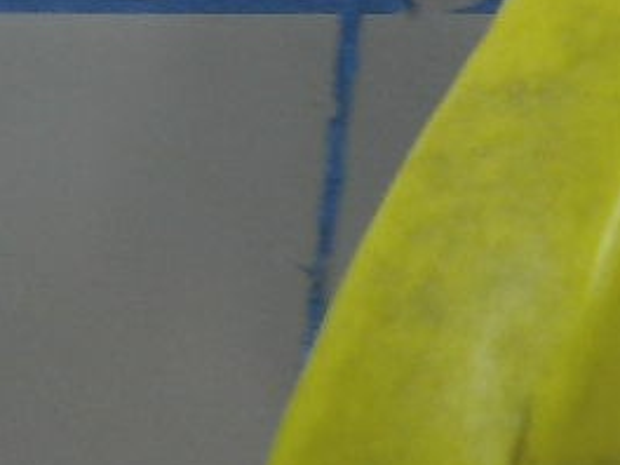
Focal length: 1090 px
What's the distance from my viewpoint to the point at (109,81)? 46.7 centimetres.
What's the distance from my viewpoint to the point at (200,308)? 43.6 centimetres.
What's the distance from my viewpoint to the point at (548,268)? 12.8 centimetres.
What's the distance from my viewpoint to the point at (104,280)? 45.0 centimetres.
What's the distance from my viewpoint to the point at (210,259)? 43.8 centimetres.
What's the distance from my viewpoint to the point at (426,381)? 12.8 centimetres.
